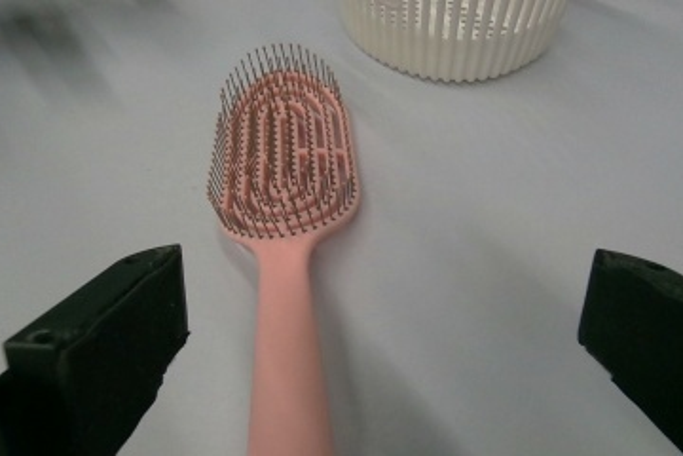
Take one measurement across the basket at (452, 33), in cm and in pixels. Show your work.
Real size ≈ 11.9 cm
Opposite edges: (353, 40), (549, 40)
Size in the image = 549 - 353 = 196 px
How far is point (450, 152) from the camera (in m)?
0.22
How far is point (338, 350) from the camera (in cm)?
16.7
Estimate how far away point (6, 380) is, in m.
0.06
